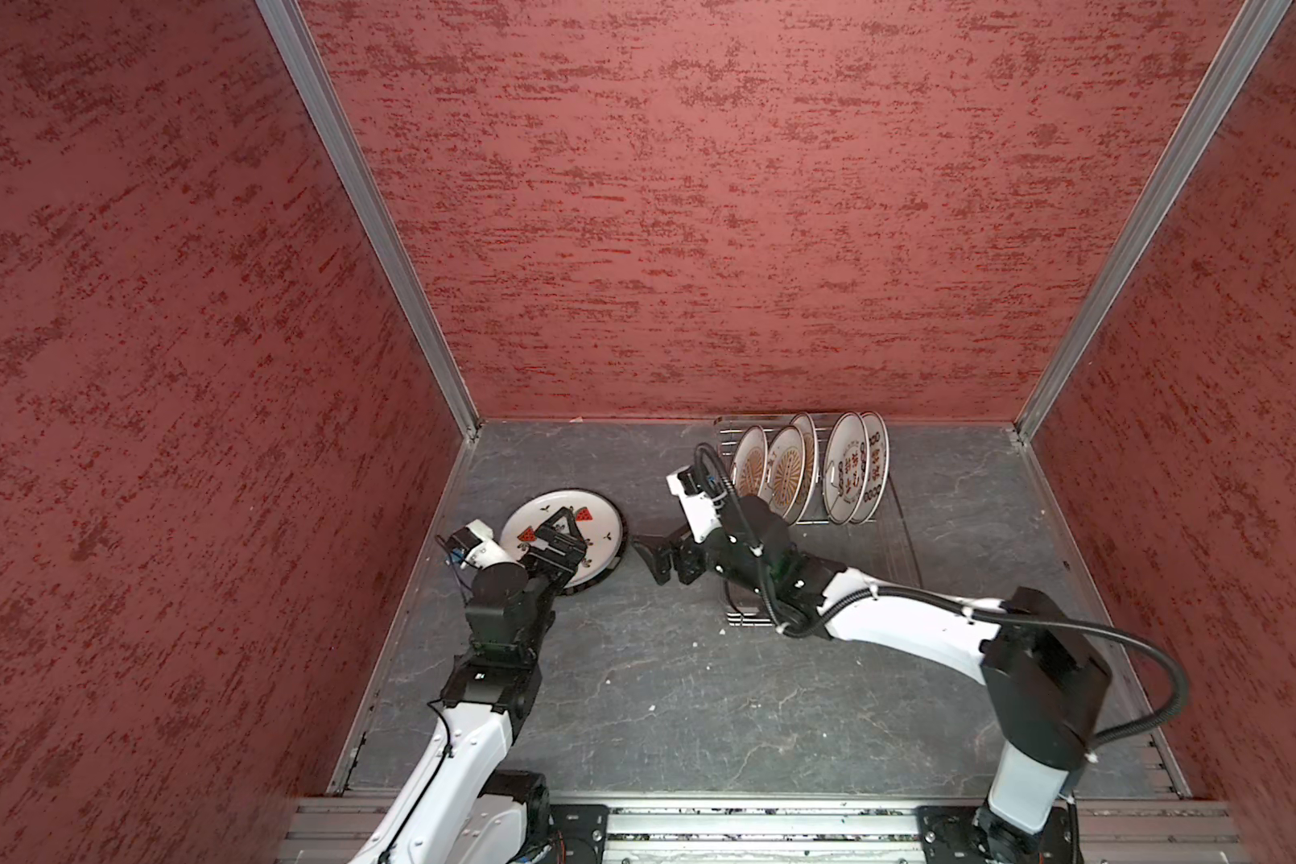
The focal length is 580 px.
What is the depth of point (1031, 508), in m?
1.121
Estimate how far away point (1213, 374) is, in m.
0.816
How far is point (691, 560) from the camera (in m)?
0.734
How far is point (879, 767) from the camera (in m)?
0.815
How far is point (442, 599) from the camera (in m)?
0.977
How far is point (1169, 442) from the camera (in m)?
0.891
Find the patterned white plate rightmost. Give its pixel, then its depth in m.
(878, 449), 1.012 m
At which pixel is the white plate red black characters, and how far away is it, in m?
(847, 469), 1.058 m
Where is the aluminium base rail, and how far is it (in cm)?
(645, 835), 76.5 cm
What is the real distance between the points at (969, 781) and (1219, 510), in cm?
50.6
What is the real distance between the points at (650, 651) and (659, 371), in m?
0.552
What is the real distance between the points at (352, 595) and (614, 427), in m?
0.569
